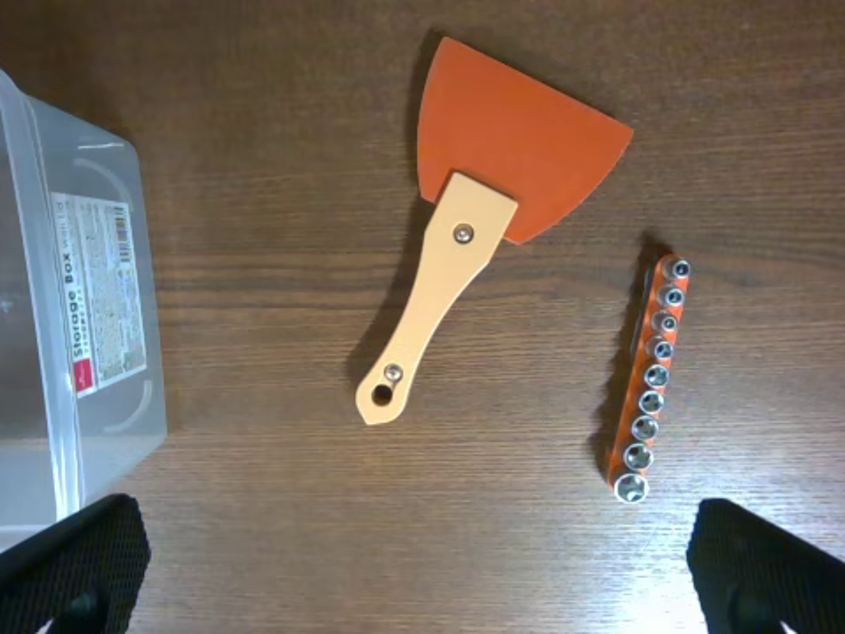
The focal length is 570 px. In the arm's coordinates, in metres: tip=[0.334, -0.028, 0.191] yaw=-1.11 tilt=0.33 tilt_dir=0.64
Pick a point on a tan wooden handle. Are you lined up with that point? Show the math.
Tan wooden handle: pixel (470, 221)
Spot straight below the gripper: (438, 344)
Offset right in the picture ≈ 0.015 m
Offset up in the picture ≈ 0.062 m
Picture right, in the arm's axes = (cos(yaw), sin(yaw)) = (cos(-1.11), sin(-1.11)) = (0.445, -0.896)
Picture up, in the arm's axes = (-sin(yaw), cos(yaw)) = (0.896, 0.445)
Move = offset right × picture right + offset up × picture up = 0.015 × (0.445, -0.896) + 0.062 × (0.896, 0.445) = (0.062, 0.014) m
New position = tip + move = (0.334, -0.028) + (0.062, 0.014) = (0.396, -0.014) m
Distance to move = √(0.062² + 0.014²) = 0.064 m
Lined up (within 0.02 m)? 0.064 ≥ 0.02, so no
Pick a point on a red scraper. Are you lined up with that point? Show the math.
Red scraper: pixel (520, 148)
Spot straight below the gripper: (438, 344)
Offset right in the picture ≈ 0.037 m
Offset up in the picture ≈ 0.095 m
Picture right, in the arm's axes = (cos(yaw), sin(yaw)) = (cos(-1.11), sin(-1.11)) = (0.445, -0.896)
Picture up, in the arm's axes = (-sin(yaw), cos(yaw)) = (0.896, 0.445)
Move = offset right × picture right + offset up × picture up = 0.037 × (0.445, -0.896) + 0.095 × (0.896, 0.445) = (0.102, 0.009) m
New position = tip + move = (0.334, -0.028) + (0.102, 0.009) = (0.436, -0.019) m
Distance to move = √(0.102² + 0.009²) = 0.102 m
Lined up (within 0.02 m)? 0.102 ≥ 0.02, so no
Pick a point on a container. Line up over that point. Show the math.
Container: pixel (7, 361)
Spot straight below the gripper: (438, 344)
Offset right in the picture ≈ -0.240 m
Offset up in the picture ≈ -0.015 m
Picture right, in the arm's axes = (cos(yaw), sin(yaw)) = (cos(-1.11), sin(-1.11)) = (0.445, -0.896)
Picture up, in the arm's axes = (-sin(yaw), cos(yaw)) = (0.896, 0.445)
Move = offset right × picture right + offset up × picture up = -0.240 × (0.445, -0.896) + (-0.015) × (0.896, 0.445) = (-0.120, 0.208) m
New position = tip + move = (0.334, -0.028) + (-0.120, 0.208) = (0.214, 0.180) m
Distance to move = √((-0.120)² + 0.208²) = 0.240 m
Lined up before the move (within 0.02 m)? 0.240 ≥ 0.02, so no
